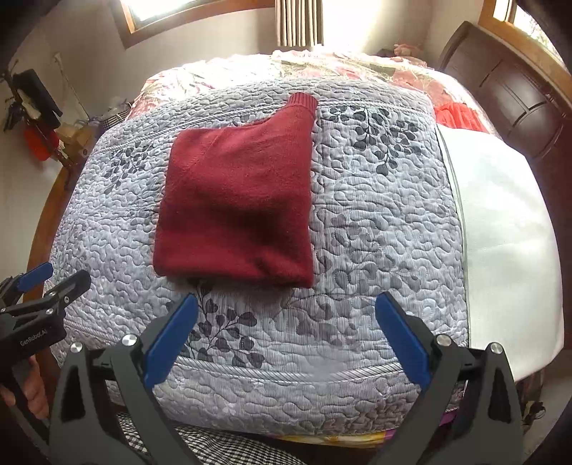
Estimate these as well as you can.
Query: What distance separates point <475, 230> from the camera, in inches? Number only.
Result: 12.4
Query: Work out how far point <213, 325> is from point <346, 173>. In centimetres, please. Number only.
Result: 32.3
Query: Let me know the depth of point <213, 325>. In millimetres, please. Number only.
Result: 289
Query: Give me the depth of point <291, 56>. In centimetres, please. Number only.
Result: 96.5
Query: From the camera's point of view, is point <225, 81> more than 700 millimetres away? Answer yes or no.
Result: yes
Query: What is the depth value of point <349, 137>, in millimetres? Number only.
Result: 372
